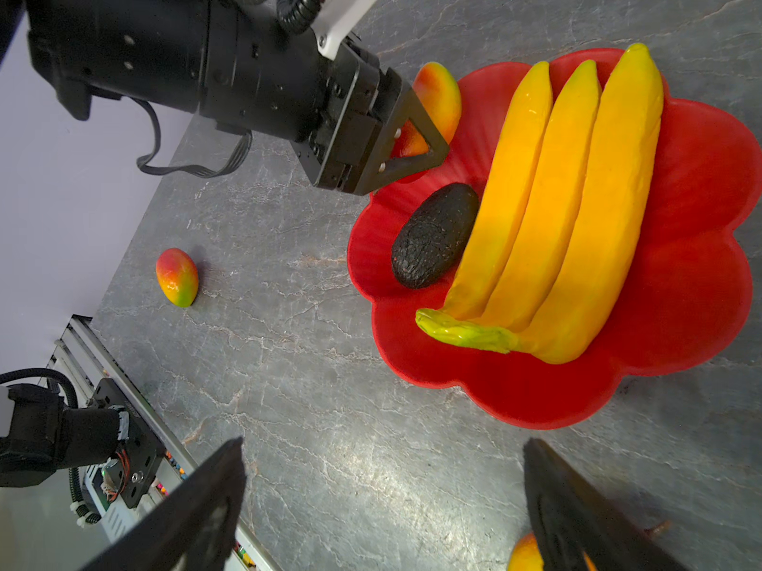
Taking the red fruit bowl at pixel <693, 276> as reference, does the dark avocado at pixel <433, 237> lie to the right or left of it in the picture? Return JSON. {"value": "left"}
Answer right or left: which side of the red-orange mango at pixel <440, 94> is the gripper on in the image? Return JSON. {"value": "left"}
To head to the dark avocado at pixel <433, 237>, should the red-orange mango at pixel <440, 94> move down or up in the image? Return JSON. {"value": "down"}
